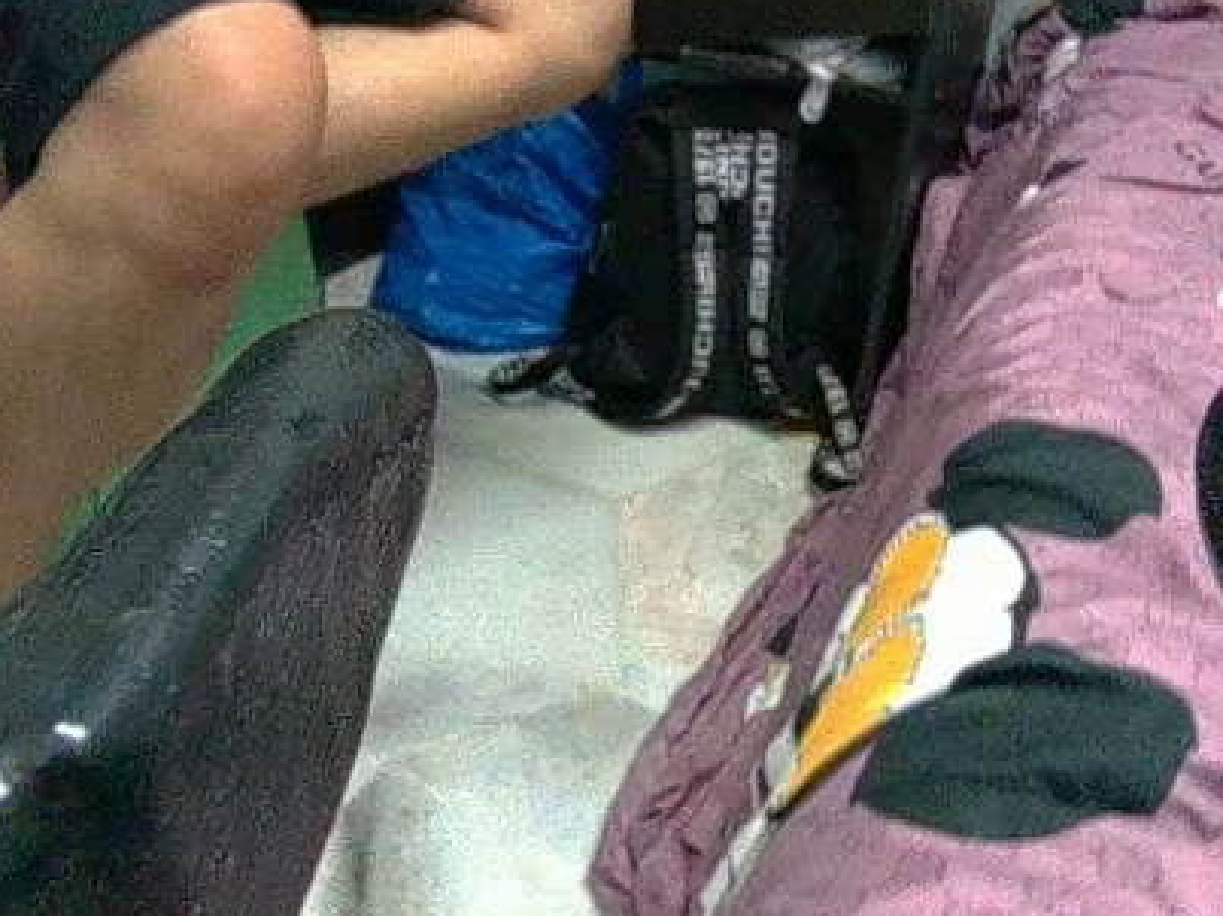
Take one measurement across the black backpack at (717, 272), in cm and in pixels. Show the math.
Physical size ≈ 38.5 cm
Endpoints: (676, 417), (778, 58)
Apparent size = √((778 - 676)² + (417 - 58)²) = 373 px
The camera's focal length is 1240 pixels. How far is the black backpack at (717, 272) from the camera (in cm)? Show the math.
Depth = focal length × physical size / apparent size = 1240 × 38.5 / 373 = 128.0 cm
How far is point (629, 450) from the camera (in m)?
1.286
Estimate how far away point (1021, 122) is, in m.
1.234
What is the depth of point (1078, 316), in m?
0.668
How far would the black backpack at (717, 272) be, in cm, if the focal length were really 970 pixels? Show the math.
Depth = focal length × physical size / apparent size = 970 × 38.5 / 373 = 100.1 cm
